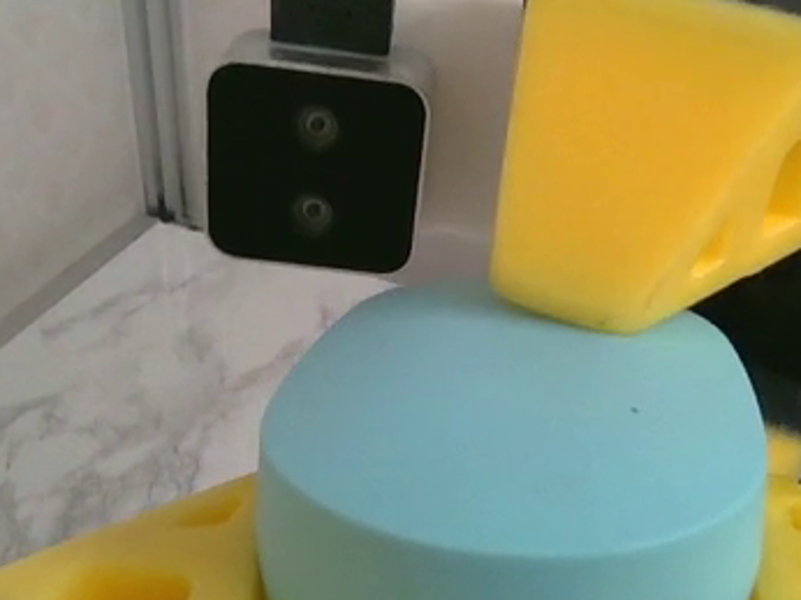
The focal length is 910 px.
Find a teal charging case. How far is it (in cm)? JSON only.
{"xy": [510, 529], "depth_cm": 5.5}
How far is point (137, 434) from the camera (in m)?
0.584
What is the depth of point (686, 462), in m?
0.063
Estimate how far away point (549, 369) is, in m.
0.072
